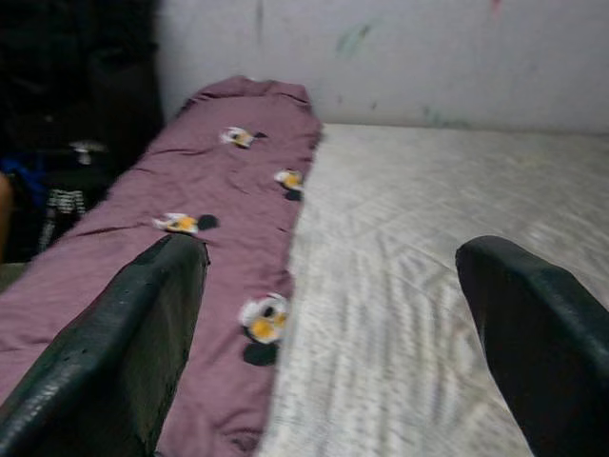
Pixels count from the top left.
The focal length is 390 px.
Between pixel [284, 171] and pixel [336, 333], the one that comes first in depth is pixel [336, 333].
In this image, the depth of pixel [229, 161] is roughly 105 cm.
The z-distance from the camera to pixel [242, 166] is 103 cm.
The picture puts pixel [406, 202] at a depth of 94 cm.
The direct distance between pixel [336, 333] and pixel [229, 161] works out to 61 cm.
